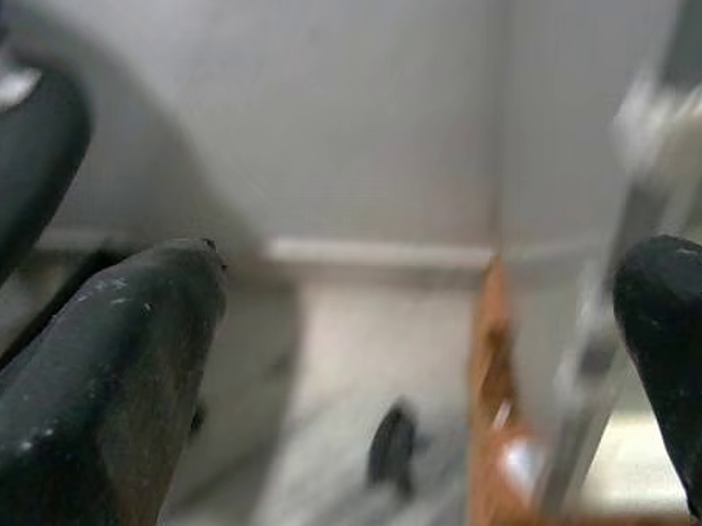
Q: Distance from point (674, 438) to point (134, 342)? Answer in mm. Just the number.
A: 70
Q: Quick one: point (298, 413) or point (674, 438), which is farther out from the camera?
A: point (298, 413)
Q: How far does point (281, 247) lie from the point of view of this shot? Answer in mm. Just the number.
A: 1019
